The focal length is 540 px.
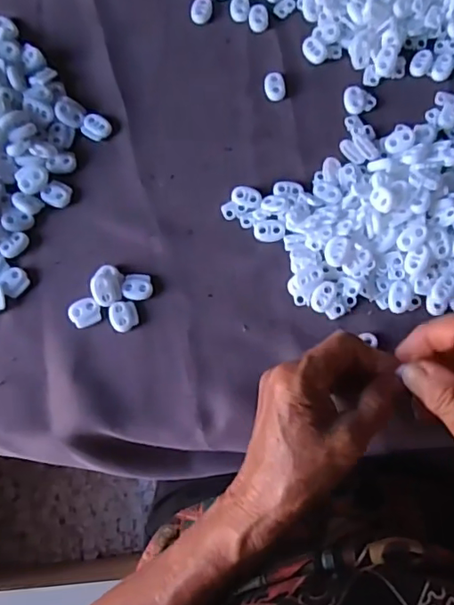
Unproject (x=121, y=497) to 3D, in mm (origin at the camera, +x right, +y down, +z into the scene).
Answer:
(-167, 311, 831)

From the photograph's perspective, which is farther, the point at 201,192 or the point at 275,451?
the point at 201,192

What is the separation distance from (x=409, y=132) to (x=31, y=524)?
2.558 feet

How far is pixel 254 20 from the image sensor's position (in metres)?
0.47

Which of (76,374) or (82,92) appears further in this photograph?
(82,92)

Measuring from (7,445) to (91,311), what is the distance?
0.11m

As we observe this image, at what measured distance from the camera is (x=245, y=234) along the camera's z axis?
408mm

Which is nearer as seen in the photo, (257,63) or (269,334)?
(269,334)

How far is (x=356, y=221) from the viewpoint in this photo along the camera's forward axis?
38.7cm

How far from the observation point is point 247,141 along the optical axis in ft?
1.43

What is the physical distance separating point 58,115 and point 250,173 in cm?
15.1

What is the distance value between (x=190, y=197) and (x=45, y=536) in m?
0.65

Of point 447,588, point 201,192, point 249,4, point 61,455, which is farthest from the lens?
point 249,4

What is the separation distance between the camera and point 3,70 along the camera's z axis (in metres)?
0.45

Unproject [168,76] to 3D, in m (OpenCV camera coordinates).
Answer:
(-0.044, -0.172, 0.462)

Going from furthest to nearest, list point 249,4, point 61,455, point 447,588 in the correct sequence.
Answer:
1. point 249,4
2. point 61,455
3. point 447,588

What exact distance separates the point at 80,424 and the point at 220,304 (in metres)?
0.13

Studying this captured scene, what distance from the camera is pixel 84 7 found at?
0.49 m

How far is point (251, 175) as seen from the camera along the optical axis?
42.4 cm

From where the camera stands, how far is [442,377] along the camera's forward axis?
28.0 cm

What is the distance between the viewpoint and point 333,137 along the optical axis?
0.43m

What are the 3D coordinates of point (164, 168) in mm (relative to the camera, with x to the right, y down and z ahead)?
(-46, -97, 434)

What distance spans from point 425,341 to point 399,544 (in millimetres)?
120
